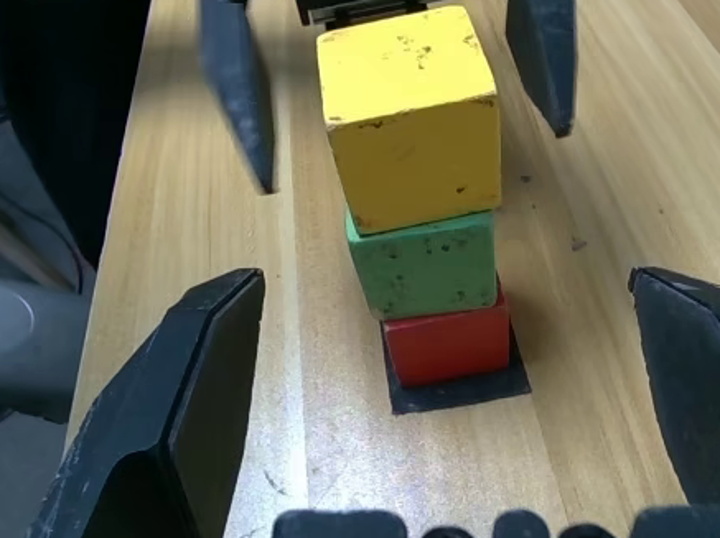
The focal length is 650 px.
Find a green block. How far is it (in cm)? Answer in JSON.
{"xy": [434, 267], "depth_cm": 18.3}
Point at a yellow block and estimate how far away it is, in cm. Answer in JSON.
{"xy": [409, 84], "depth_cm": 14.9}
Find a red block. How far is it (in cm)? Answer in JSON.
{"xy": [442, 347], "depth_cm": 21.4}
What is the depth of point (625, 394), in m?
0.217
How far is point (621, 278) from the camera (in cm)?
24.7
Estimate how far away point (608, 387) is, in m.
0.219
